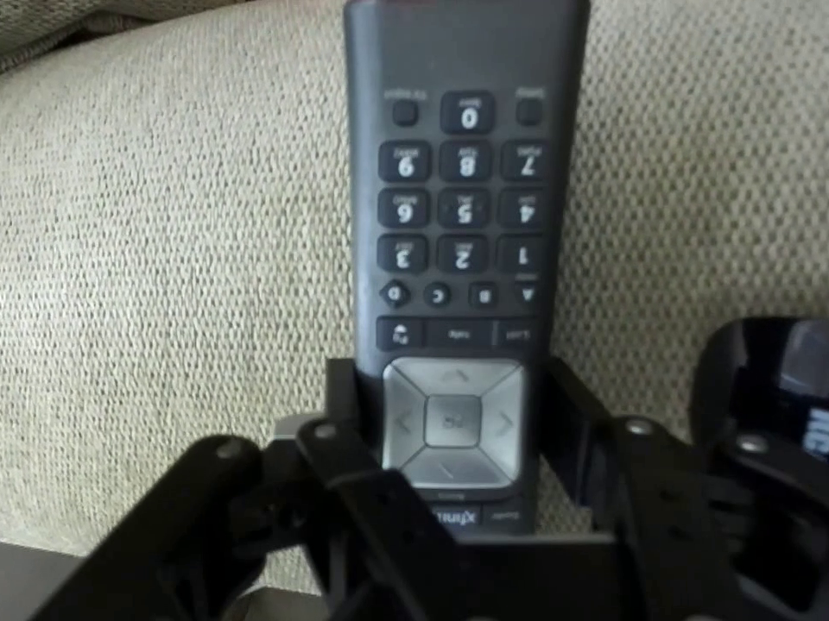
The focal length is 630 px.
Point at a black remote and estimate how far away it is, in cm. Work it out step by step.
Location: (464, 65)
Opposite edges: (355, 270), (556, 270)
Apparent span = 556 - 355 = 201 px
Actual span ~ 4.4 cm
Depth = focal length * actual span / apparent span = 630 * 4.4 / 201 = 13.8 cm
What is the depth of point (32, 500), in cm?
27.8
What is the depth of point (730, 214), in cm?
15.6
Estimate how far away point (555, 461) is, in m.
0.15
